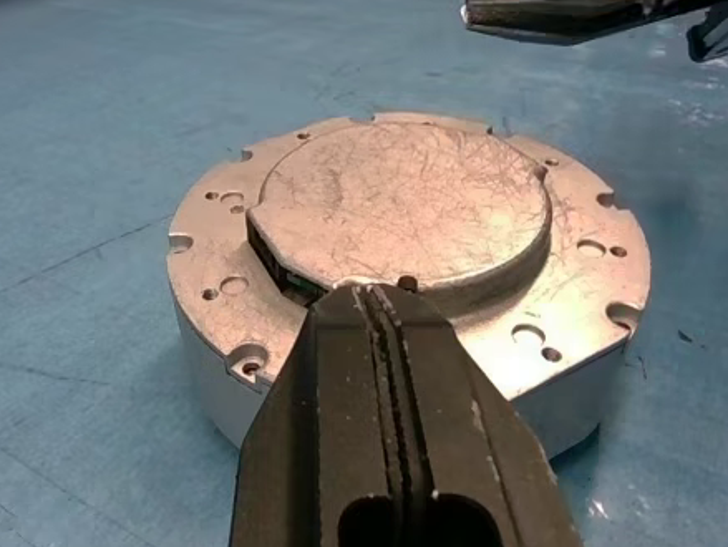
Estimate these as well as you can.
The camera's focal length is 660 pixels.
Q: How far is the lid @ (415, 209) to pixel (211, 338)? Answer in a sentence.
A: A straight line from the lid @ (415, 209) to pixel (211, 338) would be 4.7 centimeters long.
Q: Which one is closer to the lens, pixel (551, 204) or pixel (606, 380), in this image? Answer in a sentence.
A: When pixel (551, 204) and pixel (606, 380) are compared by distance to the camera, the closer is pixel (606, 380).
Q: Please estimate how far pixel (284, 186) lies from pixel (546, 186). Answer in a sentence.
A: Measured in 3D, the distance from pixel (284, 186) to pixel (546, 186) is 5.8 centimeters.
Q: Which is at less depth: pixel (645, 353) or the lid @ (415, 209)? Answer in a sentence.
A: In the comparison between pixel (645, 353) and the lid @ (415, 209), the closer to the camera is the lid @ (415, 209).
Q: closer to camera: pixel (211, 338) or pixel (609, 242)? Answer in a sentence.
A: Of pixel (211, 338) and pixel (609, 242), the shallower in depth is pixel (211, 338).
Q: Pixel (546, 186) is how far from the camera? Tell me briefly.
A: The camera depth at pixel (546, 186) is 14.7 centimeters.
